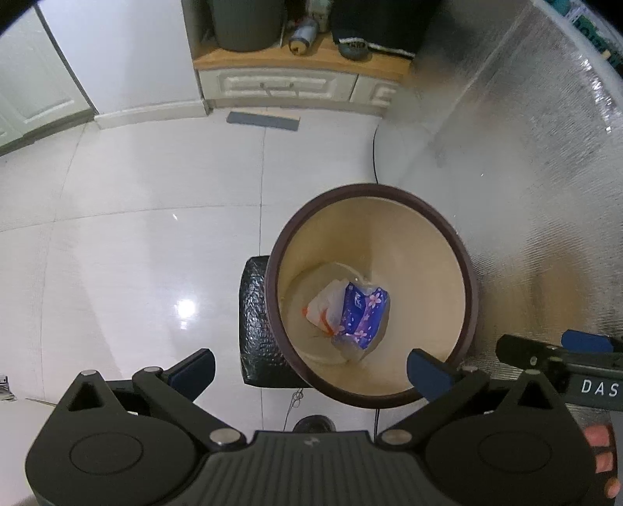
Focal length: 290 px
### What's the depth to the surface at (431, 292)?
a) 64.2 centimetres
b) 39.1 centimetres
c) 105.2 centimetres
b) 39.1 centimetres

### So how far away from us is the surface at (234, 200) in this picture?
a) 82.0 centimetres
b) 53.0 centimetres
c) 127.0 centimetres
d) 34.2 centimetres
a) 82.0 centimetres

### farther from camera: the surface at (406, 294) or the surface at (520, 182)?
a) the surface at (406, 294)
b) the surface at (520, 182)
a) the surface at (406, 294)

